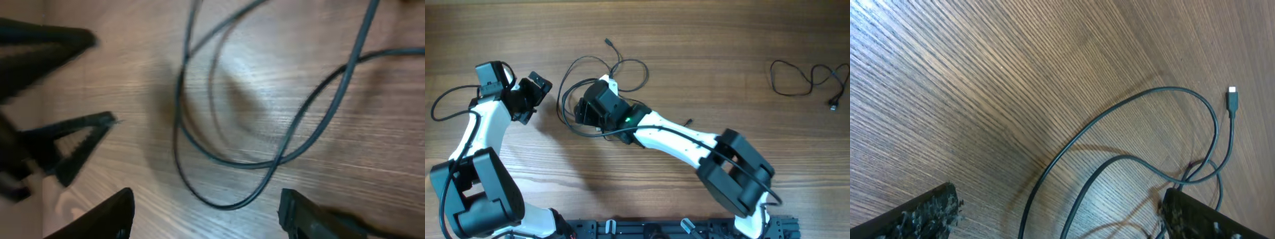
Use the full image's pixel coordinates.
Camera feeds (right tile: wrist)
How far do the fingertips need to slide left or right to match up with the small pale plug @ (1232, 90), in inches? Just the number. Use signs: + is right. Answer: 8.7
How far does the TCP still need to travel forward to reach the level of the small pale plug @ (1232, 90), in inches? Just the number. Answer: 7.8
